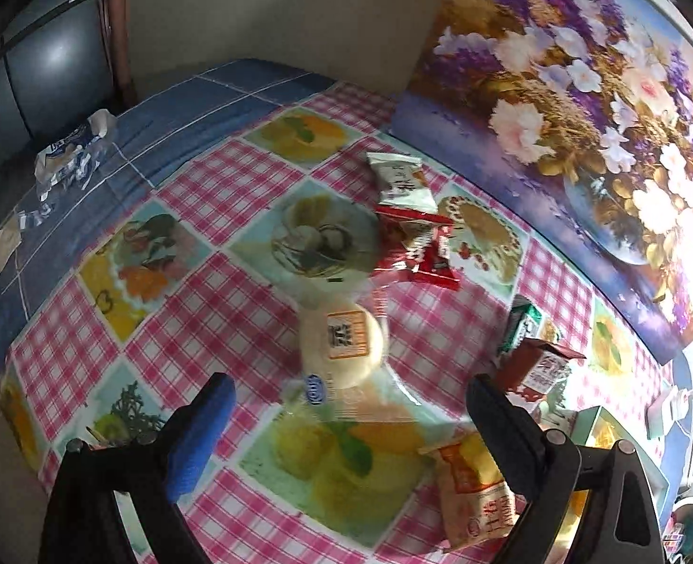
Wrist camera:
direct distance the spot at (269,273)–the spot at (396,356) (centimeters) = 12.1
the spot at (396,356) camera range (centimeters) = 21.5
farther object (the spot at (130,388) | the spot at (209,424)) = spot at (130,388)
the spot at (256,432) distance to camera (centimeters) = 17.3
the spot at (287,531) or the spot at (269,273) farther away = spot at (269,273)
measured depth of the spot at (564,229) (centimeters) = 29.0
